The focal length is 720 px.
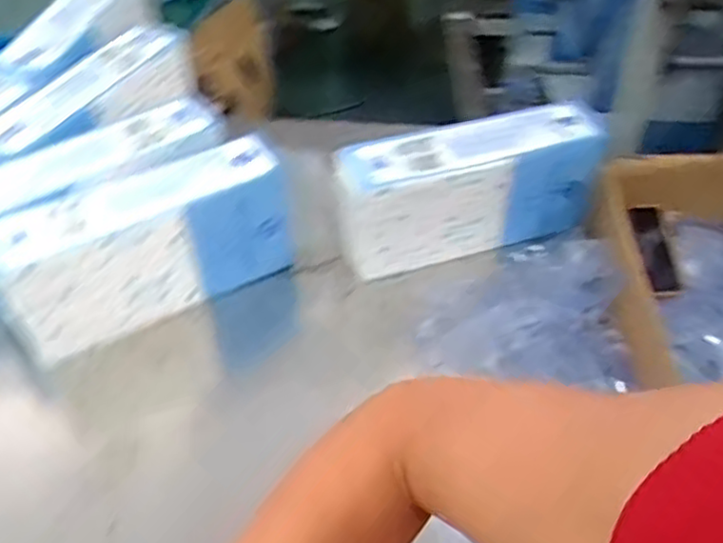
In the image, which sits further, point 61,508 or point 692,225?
point 61,508

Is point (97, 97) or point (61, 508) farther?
point (61, 508)

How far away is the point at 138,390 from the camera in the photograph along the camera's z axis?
0.860m

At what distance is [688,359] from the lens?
2.828 feet

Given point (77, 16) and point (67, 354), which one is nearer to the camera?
point (67, 354)

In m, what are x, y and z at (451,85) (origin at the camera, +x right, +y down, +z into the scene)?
(0.301, -0.622, 2.409)

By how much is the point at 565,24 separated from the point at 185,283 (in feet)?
5.824

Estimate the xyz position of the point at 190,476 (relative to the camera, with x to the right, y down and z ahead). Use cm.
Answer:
(-20.2, 24.3, 87.1)

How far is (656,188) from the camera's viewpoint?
42.99 inches

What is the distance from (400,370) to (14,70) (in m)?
0.624

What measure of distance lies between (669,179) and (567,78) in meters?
1.408

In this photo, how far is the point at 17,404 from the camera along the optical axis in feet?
3.429

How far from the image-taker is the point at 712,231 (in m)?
0.967

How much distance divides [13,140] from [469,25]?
73.76 inches

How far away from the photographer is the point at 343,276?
0.945 metres

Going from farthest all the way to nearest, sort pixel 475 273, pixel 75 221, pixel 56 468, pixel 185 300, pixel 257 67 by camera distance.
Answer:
pixel 257 67 → pixel 56 468 → pixel 475 273 → pixel 185 300 → pixel 75 221

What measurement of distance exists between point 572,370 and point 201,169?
0.470 m

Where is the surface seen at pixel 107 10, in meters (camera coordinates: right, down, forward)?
(-0.357, -0.367, 1.040)

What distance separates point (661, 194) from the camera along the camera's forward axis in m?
1.121

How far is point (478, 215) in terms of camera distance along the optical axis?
36.23 inches

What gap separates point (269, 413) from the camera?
0.897 m

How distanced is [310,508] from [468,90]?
2172 mm

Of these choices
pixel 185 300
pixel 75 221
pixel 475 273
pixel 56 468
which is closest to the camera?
pixel 75 221
